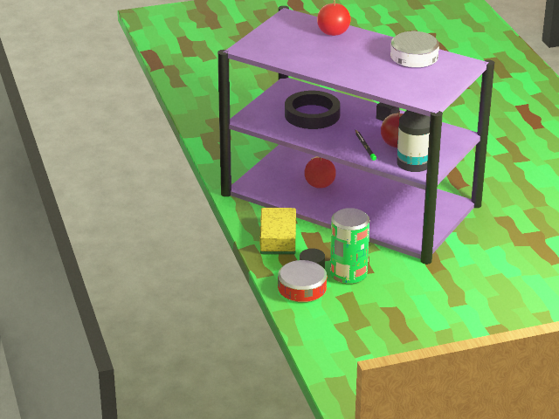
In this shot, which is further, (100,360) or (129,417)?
(129,417)

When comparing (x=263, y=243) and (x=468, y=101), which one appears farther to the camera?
(x=468, y=101)

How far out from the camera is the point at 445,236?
107.34 inches

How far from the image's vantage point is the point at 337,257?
8.489ft

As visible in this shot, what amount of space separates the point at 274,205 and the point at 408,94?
388 millimetres

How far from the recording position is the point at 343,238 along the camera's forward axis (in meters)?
2.559

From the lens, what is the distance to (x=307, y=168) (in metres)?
2.836

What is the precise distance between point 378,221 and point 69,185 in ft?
6.197

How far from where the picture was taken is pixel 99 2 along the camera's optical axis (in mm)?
5511

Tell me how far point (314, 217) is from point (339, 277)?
0.197 m

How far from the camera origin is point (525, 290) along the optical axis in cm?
260.1

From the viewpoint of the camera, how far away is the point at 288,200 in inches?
111.03

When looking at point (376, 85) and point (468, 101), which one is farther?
point (468, 101)

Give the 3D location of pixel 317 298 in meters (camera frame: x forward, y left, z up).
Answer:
(2.572, -0.066, -0.155)

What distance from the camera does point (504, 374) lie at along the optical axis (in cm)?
212.4

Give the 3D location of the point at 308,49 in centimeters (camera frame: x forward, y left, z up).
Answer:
(269.7, -5.3, 29.0)

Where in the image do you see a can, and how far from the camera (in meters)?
(349, 245), 2.564 meters

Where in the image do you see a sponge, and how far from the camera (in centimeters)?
[278, 230], 268.6 centimeters

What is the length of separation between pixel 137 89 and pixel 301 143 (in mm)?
2325
